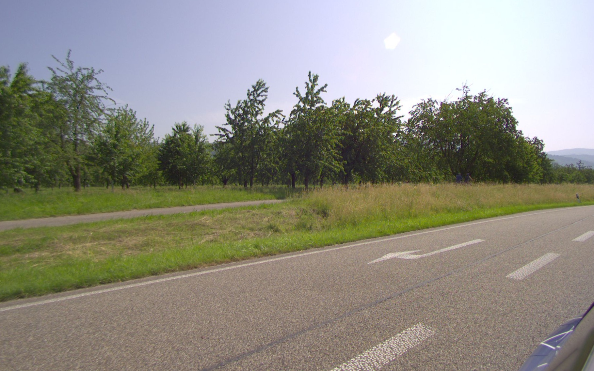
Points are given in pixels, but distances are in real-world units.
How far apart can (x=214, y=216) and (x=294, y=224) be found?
2770 millimetres

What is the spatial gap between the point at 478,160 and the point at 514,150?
3937mm

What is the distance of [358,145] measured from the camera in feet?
90.2

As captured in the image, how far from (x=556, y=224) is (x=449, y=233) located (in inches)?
226

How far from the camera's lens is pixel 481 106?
3989 centimetres

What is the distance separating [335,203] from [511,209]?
12716 mm

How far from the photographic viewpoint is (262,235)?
31.7 ft

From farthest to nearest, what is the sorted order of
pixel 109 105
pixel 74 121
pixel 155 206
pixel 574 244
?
1. pixel 109 105
2. pixel 74 121
3. pixel 155 206
4. pixel 574 244

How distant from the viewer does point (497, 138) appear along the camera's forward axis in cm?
3451

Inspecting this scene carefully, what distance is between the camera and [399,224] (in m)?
12.0

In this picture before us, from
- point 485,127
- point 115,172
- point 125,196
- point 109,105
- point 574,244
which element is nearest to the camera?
point 574,244

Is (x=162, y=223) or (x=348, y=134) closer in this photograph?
(x=162, y=223)

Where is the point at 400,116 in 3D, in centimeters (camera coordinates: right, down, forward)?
(1048, -676, 3315)

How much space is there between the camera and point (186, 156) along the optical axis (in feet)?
80.6

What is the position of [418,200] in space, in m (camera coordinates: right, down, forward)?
(6.52, 0.80, 17.57)

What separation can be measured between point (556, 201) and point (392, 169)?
48.0 ft

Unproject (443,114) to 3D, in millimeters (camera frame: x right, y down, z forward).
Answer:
(16411, -7655, 36666)

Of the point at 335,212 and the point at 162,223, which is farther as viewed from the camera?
the point at 335,212

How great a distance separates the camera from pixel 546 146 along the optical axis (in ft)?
209

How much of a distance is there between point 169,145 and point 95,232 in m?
24.0

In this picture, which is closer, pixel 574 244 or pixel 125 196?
pixel 574 244

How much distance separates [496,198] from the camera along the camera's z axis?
896 inches

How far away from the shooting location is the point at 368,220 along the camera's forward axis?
12724mm
